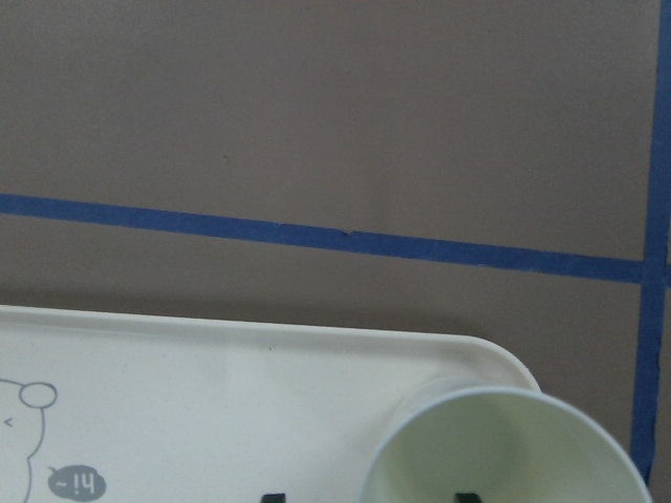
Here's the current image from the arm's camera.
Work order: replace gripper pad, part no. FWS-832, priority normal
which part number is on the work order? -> The part number is FWS-832.
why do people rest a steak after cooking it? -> Resting helps the meat hold on to its juices when it's cut.
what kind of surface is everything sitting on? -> A flat grey-brown surface marked with blue lines that look like tape.
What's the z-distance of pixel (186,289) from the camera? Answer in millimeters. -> 227 mm.
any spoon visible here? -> No, no spoon in view.
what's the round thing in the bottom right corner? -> It's a pale, slightly greenish cup seen from above.
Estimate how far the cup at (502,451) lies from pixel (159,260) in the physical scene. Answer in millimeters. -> 173 mm.
